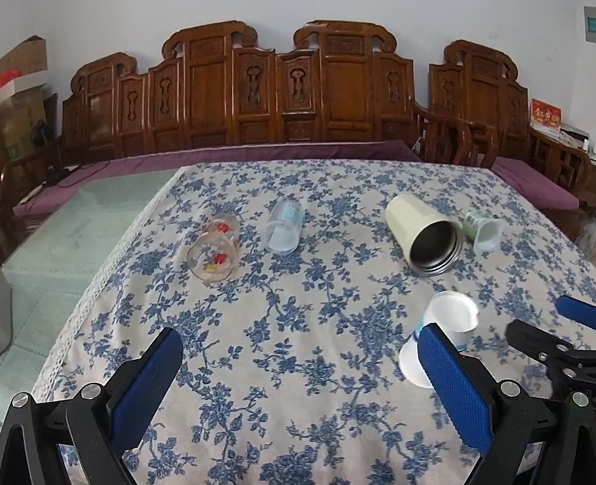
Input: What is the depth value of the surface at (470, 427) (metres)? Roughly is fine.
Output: 0.06 m
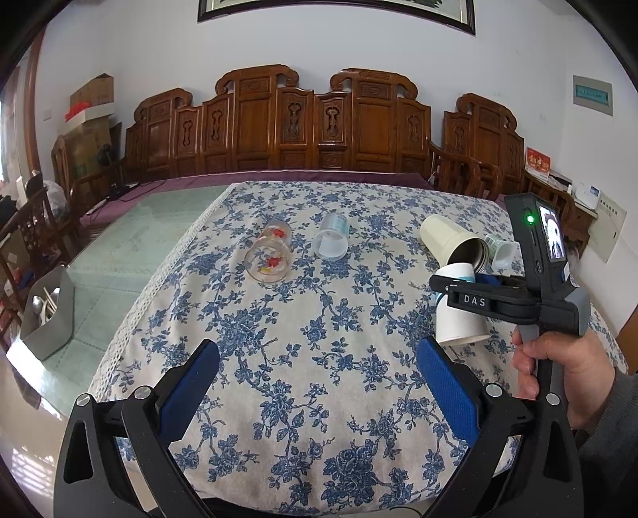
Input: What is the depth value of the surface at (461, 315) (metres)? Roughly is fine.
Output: 0.23 m
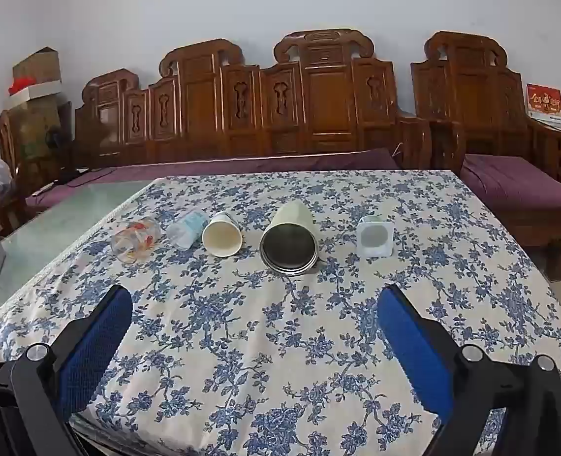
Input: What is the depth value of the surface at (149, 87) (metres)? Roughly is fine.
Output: 1.60 m
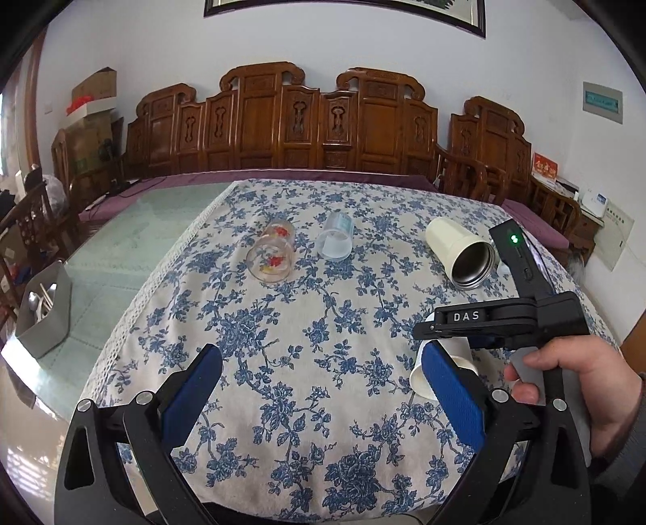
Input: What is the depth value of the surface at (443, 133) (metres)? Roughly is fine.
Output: 1.25 m
